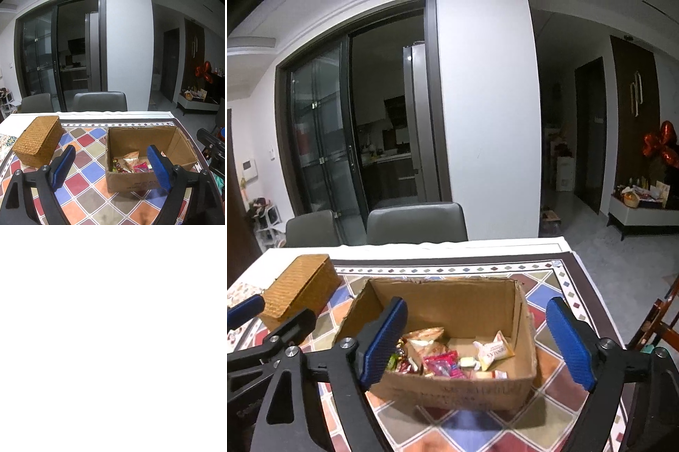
Weighing pixel <580, 81> against pixel <433, 180> for camera distance, the nearer is pixel <433, 180>.
Between the closed woven wicker box located at <300, 284> and the white wedge-shaped packet located at <495, 351>, the lens is nearest to the white wedge-shaped packet.
From where the picture was taken, the open cardboard box located at <459, 388> is about 168 millimeters away.
In terms of distance to the camera, between pixel <419, 252> and pixel <458, 108> the larger belongs to pixel <458, 108>.
Seen from the camera, of pixel <599, 112> and pixel <653, 282> the further one is pixel <599, 112>.
Along the camera's viewing axis, pixel <636, 300> is 1045 millimeters out.
The distance separating the open cardboard box located at <459, 388> and the white wedge-shaped packet located at <495, 351> is roughly 129 millimeters.
